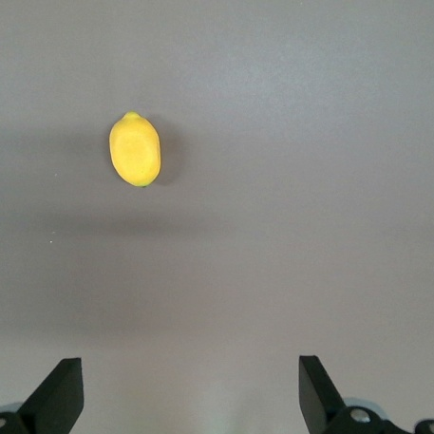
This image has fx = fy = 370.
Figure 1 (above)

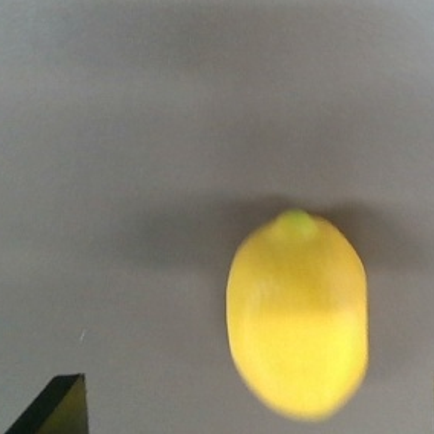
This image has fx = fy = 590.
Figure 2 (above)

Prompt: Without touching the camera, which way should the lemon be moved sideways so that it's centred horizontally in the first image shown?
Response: Right

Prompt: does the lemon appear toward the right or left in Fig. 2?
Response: Right

